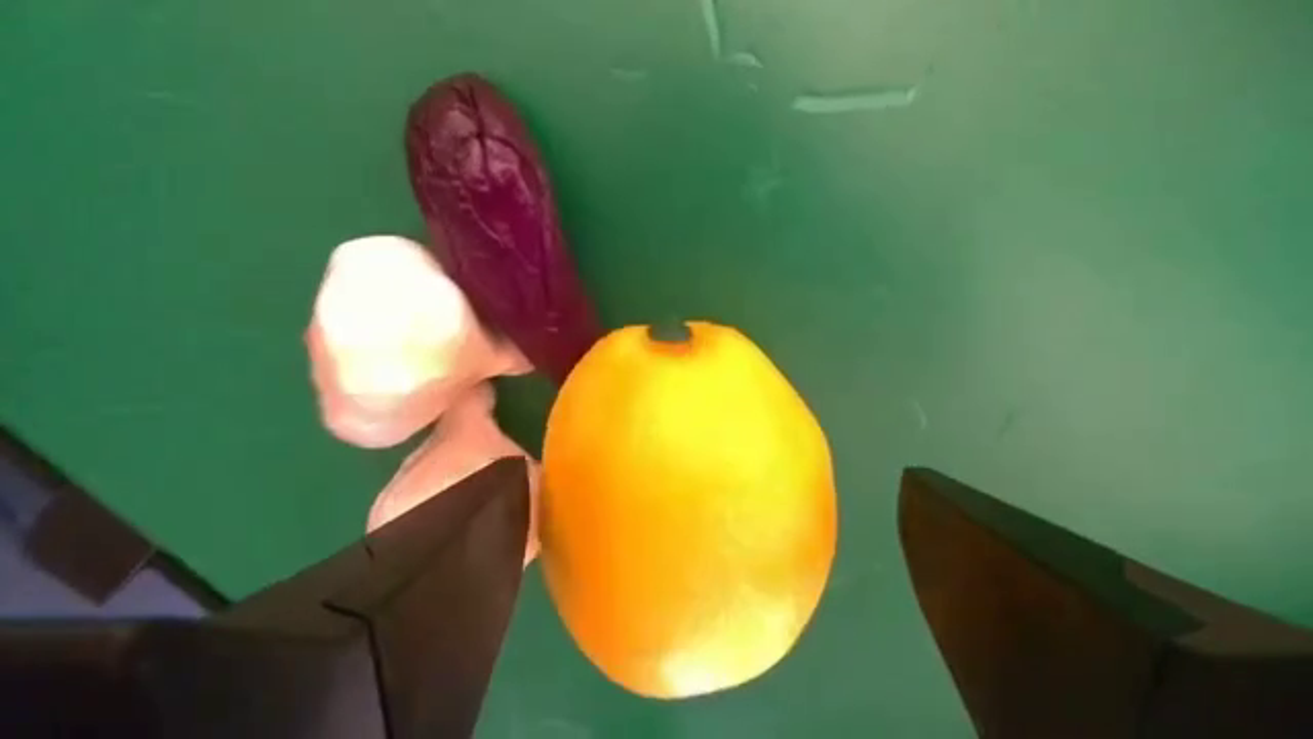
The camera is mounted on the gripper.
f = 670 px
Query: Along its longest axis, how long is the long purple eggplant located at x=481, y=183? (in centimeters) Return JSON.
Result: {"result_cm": 4.8}
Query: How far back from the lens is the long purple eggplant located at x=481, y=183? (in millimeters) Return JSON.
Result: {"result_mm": 96}
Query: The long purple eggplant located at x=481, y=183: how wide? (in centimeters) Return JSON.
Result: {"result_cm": 1.9}
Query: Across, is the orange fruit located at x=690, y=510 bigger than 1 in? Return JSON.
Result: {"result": true}
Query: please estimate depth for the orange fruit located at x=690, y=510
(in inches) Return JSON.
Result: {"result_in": 3.2}
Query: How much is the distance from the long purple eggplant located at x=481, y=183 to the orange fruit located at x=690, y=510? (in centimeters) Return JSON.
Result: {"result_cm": 5.5}
